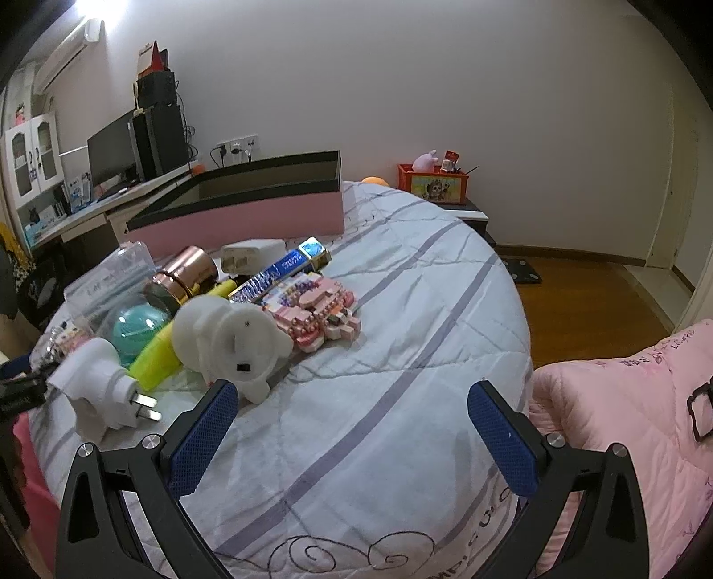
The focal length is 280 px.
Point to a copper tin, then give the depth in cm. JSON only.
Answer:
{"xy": [187, 272], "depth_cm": 18.1}

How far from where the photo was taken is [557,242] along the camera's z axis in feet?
5.050

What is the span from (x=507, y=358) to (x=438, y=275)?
8.8 centimetres

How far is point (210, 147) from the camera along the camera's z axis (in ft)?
3.896

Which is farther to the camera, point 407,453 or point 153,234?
point 153,234

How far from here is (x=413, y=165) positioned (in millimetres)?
1198

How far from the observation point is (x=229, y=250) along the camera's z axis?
20.1cm

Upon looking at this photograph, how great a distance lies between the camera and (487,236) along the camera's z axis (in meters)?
1.176

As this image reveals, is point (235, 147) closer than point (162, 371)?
No

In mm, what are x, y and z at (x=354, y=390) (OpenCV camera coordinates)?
(2, 42, 131)

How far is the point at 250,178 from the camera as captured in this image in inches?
17.03

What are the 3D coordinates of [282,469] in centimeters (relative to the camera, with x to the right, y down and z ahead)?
(-2.9, 7.0, 9.9)

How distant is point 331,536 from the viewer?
0.254 feet

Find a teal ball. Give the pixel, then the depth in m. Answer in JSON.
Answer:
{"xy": [136, 330], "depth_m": 0.143}

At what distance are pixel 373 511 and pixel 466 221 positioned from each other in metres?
1.228

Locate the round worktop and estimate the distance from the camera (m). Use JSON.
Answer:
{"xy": [401, 312], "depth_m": 0.174}

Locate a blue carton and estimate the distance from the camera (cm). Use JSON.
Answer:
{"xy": [276, 272], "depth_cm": 18.7}

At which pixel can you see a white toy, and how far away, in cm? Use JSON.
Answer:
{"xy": [232, 339], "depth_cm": 11.5}

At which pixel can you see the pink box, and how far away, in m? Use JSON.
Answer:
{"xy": [250, 214], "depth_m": 0.261}

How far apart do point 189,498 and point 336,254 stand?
21.3 centimetres

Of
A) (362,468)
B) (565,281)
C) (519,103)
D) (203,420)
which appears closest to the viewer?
(203,420)

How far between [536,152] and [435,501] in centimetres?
181.7

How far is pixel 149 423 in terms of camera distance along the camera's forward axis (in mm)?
113
